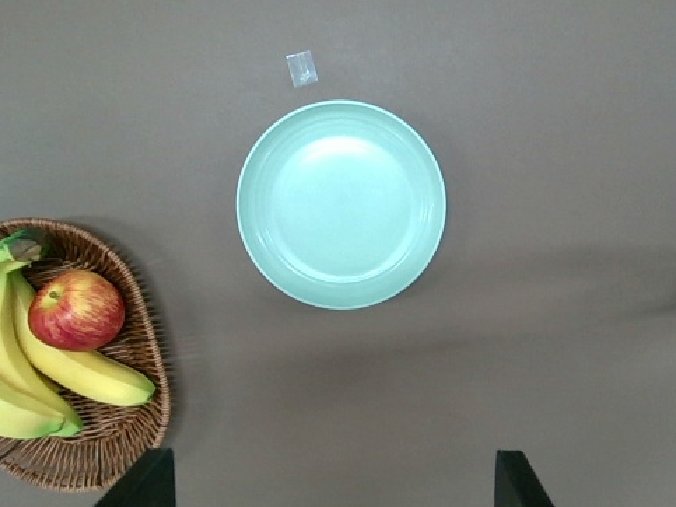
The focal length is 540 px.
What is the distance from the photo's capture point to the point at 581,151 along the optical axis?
0.518 m

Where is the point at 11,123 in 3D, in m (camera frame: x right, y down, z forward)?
(-0.314, -0.125, 0.541)

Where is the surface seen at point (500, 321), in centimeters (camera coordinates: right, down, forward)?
(16.7, 7.0, 54.8)

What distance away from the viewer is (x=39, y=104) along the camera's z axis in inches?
21.12

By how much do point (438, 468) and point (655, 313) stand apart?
0.281 m

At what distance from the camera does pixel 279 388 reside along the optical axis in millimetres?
570

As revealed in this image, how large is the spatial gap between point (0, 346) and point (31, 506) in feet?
0.733

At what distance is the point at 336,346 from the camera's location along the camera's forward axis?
561mm

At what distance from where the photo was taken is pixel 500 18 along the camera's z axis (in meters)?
0.503

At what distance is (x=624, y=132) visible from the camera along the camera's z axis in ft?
1.684

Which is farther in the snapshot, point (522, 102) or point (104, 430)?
point (104, 430)

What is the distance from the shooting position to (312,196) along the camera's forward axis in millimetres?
532

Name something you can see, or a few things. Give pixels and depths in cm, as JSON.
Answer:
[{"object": "small pale scrap", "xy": [300, 69], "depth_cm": 52.0}]

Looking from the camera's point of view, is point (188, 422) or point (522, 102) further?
point (188, 422)

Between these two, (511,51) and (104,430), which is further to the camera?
(104,430)

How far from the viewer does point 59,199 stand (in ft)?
1.805

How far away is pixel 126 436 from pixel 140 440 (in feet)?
0.058

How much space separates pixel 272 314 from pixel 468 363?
0.685 ft
